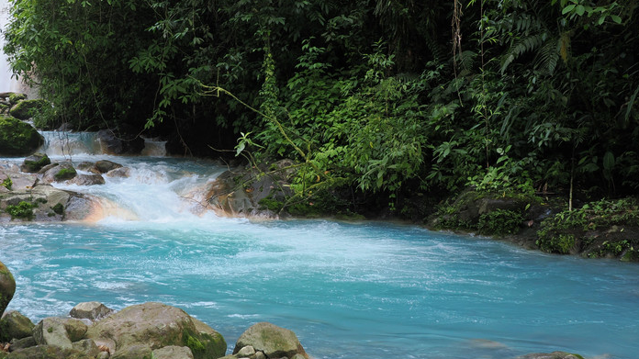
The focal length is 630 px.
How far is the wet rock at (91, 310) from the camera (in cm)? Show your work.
Endpoints: (69, 311), (112, 311)
True size ≈ 33.4 cm
Size in pixels = 112 − 69 = 43 px
Distance from the camera = focal length × true size ÷ size in pixels = 630 × 33.4 ÷ 43 = 489.3 cm
